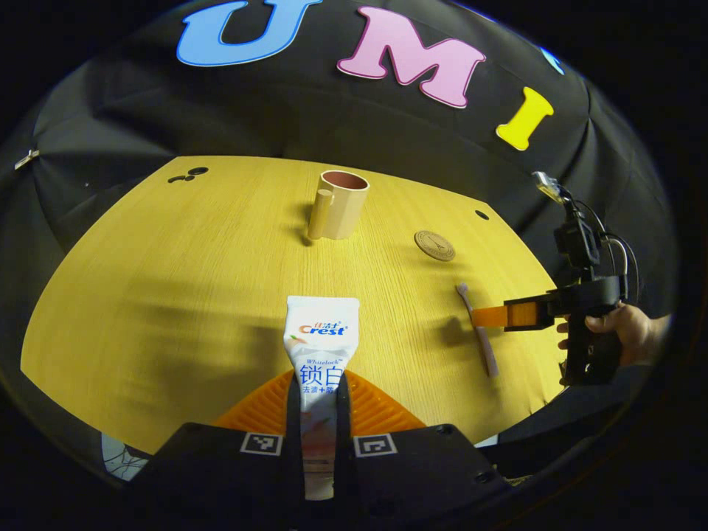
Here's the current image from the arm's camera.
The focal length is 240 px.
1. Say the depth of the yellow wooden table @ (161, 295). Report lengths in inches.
About 8.3 in from the camera.
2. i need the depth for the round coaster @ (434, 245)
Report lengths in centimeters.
Its depth is about 44.7 cm.
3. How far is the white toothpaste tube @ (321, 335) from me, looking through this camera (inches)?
The white toothpaste tube @ (321, 335) sits about 5.3 in away.
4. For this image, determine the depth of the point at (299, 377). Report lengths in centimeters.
It's 11.7 cm away.
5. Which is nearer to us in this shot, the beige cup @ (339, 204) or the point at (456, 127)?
the beige cup @ (339, 204)
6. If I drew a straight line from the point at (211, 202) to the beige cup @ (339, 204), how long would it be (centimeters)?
Roughly 24.0 cm.
